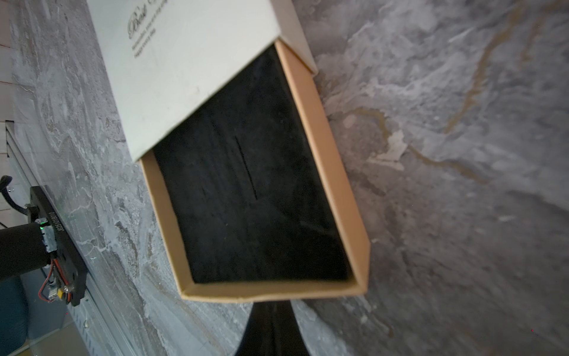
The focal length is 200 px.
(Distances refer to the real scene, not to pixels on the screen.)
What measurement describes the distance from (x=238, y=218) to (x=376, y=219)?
0.183 ft

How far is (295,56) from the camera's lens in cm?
6.5

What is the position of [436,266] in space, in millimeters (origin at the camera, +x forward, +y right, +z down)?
(71, 59, 30)

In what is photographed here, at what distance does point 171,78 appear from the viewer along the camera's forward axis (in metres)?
0.081

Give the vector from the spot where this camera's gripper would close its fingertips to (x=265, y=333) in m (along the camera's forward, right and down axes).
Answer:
(-0.033, -0.003, -0.004)

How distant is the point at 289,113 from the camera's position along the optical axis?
6.4 cm

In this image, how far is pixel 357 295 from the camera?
8.6 cm

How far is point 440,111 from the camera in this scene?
2.62 inches

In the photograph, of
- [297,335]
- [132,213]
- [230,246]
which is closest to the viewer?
[297,335]

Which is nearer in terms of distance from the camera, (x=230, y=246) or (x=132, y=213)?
(x=230, y=246)

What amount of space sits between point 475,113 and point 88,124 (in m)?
0.295

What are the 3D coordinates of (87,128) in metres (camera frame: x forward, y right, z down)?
(0.209, -0.195, -0.046)

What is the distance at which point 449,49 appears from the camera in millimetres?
64

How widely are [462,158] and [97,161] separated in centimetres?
27.8

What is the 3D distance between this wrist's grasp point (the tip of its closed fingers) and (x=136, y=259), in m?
0.154

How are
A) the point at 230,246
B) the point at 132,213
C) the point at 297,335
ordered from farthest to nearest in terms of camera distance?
the point at 132,213
the point at 230,246
the point at 297,335

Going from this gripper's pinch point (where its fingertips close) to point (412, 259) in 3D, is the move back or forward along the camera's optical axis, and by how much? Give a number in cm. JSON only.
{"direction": "back", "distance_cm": 2.1}

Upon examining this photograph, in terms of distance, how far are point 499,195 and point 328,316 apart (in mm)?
78

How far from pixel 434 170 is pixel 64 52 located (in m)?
0.349

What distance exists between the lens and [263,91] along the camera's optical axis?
0.067 metres

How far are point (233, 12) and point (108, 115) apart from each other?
0.594 ft

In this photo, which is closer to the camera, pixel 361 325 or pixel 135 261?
pixel 361 325

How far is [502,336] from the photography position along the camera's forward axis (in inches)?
2.54

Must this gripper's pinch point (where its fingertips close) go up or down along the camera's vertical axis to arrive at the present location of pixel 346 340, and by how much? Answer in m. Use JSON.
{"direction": "down", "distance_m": 0.019}

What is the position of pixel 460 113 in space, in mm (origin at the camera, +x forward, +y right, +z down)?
(64, 61, -19)

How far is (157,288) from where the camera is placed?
17.0 cm
